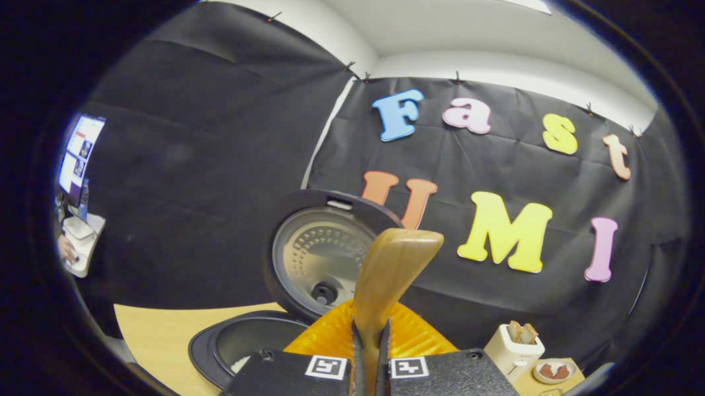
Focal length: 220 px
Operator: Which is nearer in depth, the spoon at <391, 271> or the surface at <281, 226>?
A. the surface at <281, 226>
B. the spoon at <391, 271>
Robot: B
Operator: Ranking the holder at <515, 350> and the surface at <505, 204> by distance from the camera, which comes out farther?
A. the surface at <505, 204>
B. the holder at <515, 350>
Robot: A
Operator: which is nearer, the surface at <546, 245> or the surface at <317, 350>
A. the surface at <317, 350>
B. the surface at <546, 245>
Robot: A
